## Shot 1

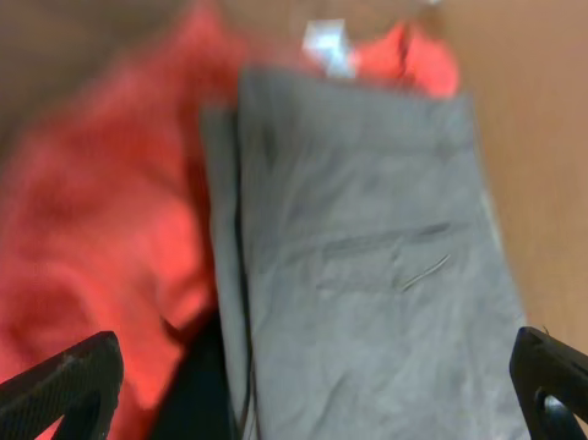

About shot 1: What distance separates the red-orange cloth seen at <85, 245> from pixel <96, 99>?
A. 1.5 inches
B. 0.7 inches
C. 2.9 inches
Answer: C. 2.9 inches
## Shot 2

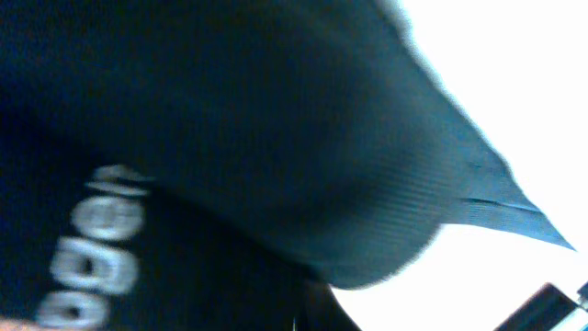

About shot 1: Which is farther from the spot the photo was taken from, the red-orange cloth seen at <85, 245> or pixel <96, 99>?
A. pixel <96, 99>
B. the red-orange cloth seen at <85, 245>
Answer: A. pixel <96, 99>
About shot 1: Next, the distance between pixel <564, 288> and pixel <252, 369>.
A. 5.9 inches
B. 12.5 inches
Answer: B. 12.5 inches
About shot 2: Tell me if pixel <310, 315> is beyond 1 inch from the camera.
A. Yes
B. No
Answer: A. Yes
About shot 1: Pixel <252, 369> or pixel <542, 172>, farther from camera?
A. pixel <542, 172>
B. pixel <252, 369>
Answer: A. pixel <542, 172>
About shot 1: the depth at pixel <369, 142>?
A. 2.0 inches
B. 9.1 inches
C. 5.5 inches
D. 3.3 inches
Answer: B. 9.1 inches
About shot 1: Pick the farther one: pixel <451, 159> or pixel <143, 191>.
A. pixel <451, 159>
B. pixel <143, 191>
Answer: A. pixel <451, 159>
